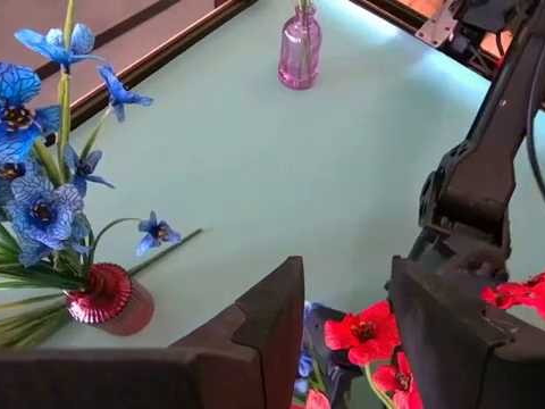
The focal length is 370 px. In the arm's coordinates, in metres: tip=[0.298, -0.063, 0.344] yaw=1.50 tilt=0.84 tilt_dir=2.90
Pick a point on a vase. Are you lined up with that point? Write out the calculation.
Vase: pixel (112, 306)
Spot straight below the gripper: (270, 366)
Offset right in the image ≈ -0.154 m
Offset up in the image ≈ 0.042 m
Image right, in the arm's axes = (cos(yaw), sin(yaw)) = (cos(1.50), sin(1.50)) = (0.071, 0.997)
Image up, in the arm's axes = (-sin(yaw), cos(yaw)) = (-0.997, 0.071)
Move = offset right × image right + offset up × image up = -0.154 × (0.071, 0.997) + 0.042 × (-0.997, 0.071) = (-0.053, -0.151) m
New position = tip + move = (0.298, -0.063) + (-0.053, -0.151) = (0.245, -0.214) m
Distance to move = √((-0.053)² + (-0.151)²) = 0.160 m
Lined up (within 0.02 m)? 0.160 ≥ 0.02, so no
